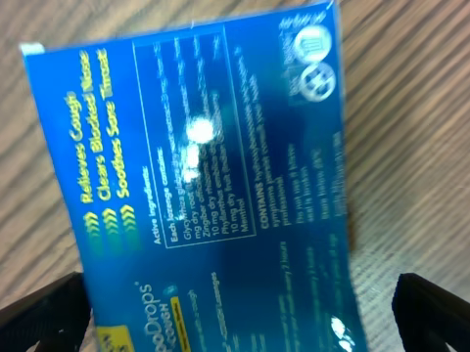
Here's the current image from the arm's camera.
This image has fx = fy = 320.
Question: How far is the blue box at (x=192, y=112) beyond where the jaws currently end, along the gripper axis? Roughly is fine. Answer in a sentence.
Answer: The remaining forward travel before the fingers are even with the blue box is 8 millimeters.

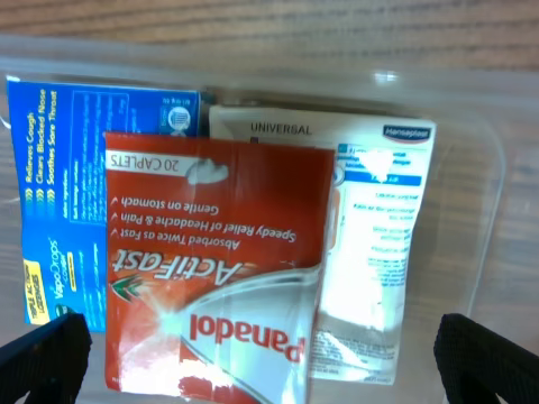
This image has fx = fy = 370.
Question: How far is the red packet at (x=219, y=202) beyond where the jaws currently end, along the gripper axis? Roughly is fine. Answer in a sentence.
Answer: The remaining forward travel before the fingers are even with the red packet is 24 millimeters.

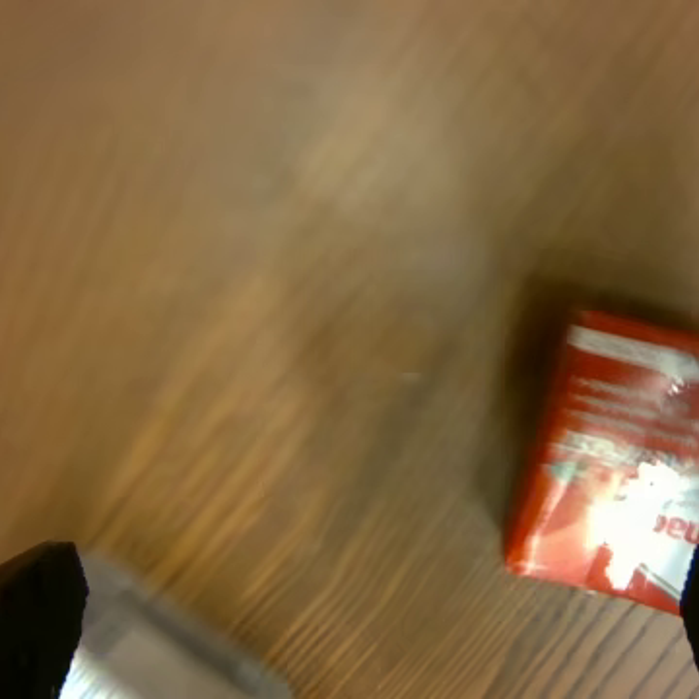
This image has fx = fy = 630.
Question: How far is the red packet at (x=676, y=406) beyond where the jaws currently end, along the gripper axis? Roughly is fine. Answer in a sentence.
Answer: The remaining forward travel before the fingers are even with the red packet is 92 millimeters.

